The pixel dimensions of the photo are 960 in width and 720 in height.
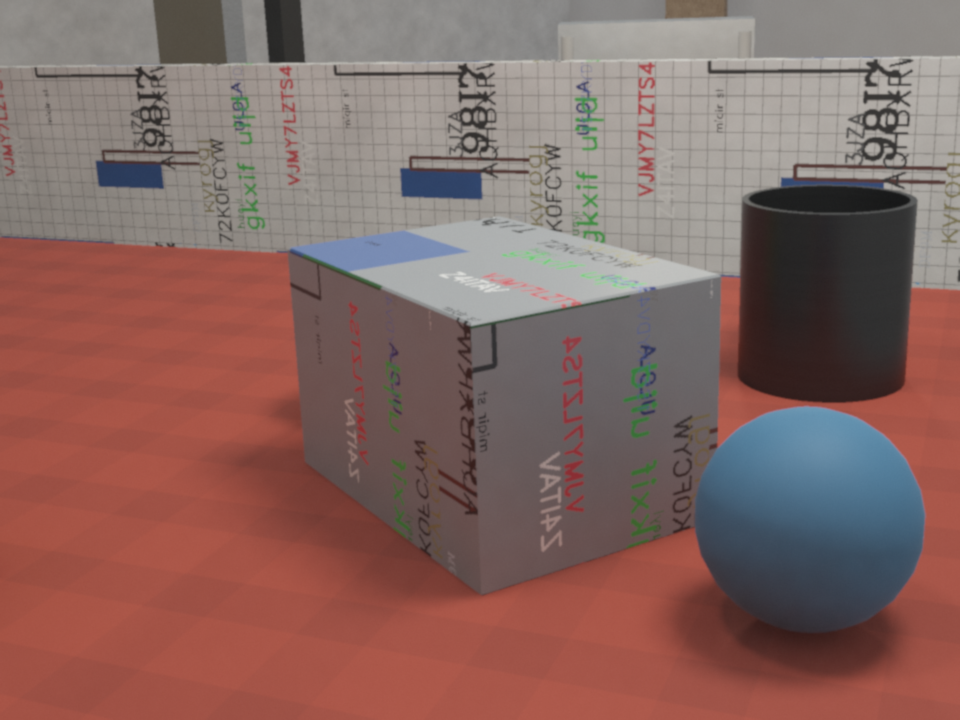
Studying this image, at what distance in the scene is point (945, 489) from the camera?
470 mm

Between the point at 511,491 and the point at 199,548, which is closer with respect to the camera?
the point at 511,491

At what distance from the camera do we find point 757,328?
57.8 centimetres

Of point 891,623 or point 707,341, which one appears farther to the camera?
point 707,341

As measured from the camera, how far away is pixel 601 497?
0.418 meters

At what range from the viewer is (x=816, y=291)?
1.813ft

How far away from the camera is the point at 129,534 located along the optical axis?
45.7 cm

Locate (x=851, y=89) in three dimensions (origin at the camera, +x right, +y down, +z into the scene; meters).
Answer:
(0.285, -0.207, 0.951)

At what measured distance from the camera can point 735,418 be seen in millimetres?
551

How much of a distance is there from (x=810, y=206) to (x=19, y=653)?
42.0 cm

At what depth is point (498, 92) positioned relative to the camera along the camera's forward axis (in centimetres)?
105.8

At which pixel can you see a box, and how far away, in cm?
[508, 391], 38.7 cm

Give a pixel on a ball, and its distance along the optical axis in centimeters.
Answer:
(809, 519), 33.9 centimeters

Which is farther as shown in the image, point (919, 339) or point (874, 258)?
point (919, 339)

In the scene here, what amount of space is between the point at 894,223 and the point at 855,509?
24.5 cm

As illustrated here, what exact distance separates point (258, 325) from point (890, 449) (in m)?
0.452

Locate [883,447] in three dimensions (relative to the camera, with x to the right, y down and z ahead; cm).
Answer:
(11.5, 2.5, 35.4)

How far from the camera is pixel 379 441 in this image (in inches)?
17.65

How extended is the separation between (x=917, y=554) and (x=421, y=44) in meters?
3.781
